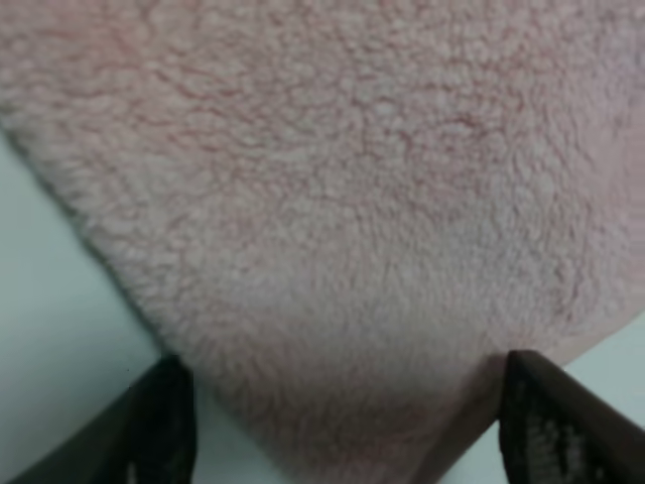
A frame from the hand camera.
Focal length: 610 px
Please verify whether the lens is less than 23 centimeters from point <133, 90>.

yes

Checking: how far is point <452, 288> from point <513, 27> in cm?

5.0

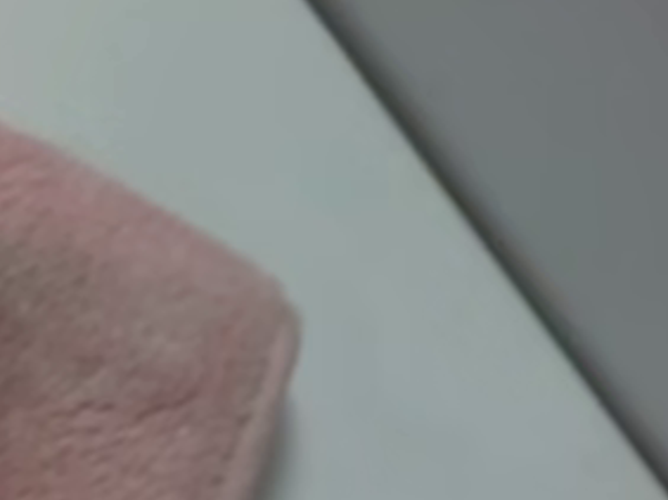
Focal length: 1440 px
Please verify whether the lens is less than 50 centimeters from point <72, 404>.

yes

Checking: how far is point <368, 349> from point <422, 472> in cm?

2.7

